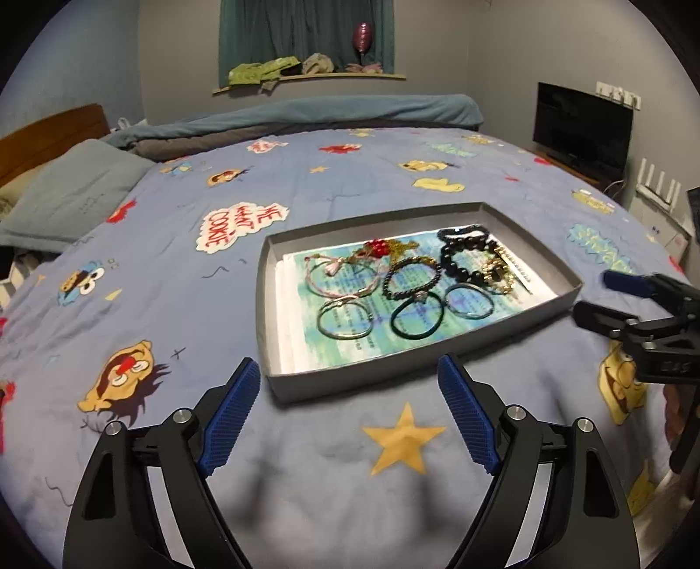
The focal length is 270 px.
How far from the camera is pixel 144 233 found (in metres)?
0.387

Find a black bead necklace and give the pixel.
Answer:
(464, 258)

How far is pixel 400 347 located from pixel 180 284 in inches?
10.37

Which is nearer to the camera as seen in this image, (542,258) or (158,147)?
(542,258)

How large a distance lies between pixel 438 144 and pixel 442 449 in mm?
866

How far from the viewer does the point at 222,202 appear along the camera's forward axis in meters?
0.459

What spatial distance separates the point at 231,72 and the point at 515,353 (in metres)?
2.437

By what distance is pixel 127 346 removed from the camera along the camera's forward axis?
209 millimetres

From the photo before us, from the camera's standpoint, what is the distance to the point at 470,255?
28.6 cm

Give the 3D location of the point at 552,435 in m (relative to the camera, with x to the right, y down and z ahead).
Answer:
(0.064, 0.046, 0.058)

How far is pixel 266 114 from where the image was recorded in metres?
0.921

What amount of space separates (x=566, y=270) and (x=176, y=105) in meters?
2.558

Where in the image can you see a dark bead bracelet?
[409, 278]

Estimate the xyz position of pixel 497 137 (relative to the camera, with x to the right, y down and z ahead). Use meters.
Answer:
(1.205, -1.247, 1.707)

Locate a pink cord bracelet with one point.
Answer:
(337, 274)

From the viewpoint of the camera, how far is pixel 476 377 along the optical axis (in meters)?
0.178

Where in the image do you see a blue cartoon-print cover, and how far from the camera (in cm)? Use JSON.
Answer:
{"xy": [306, 460], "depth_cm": 14.3}

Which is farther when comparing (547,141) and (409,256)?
(547,141)

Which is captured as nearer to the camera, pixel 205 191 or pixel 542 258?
pixel 542 258

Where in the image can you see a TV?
(582, 127)

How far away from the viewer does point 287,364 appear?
0.647 feet

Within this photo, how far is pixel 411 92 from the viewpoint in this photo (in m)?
1.888

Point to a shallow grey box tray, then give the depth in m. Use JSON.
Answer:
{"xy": [274, 280], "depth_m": 0.272}
